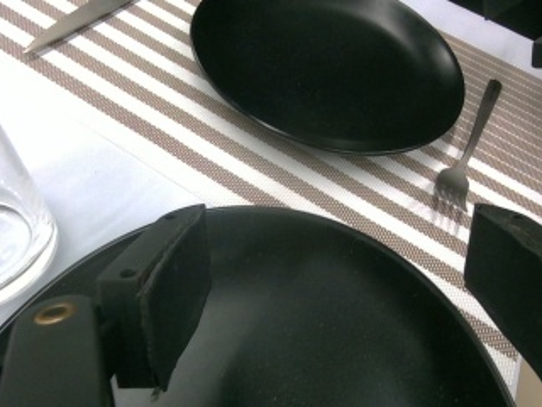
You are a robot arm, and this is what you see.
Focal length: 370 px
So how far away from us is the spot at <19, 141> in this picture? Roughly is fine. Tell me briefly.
It's roughly 225 mm from the lens.

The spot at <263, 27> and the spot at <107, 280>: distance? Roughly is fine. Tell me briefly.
Estimated: 284 mm.

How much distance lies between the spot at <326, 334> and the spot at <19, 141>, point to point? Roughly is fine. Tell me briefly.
They're about 204 mm apart.

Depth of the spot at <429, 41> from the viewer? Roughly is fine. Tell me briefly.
Approximately 303 mm.

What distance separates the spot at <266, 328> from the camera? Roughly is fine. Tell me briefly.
I'd estimate 169 mm.

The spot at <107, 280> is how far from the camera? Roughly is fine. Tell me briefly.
I'd say 67 mm.

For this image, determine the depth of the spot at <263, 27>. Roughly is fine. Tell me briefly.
About 303 mm from the camera.

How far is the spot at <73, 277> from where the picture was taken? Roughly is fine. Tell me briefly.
Approximately 153 mm.

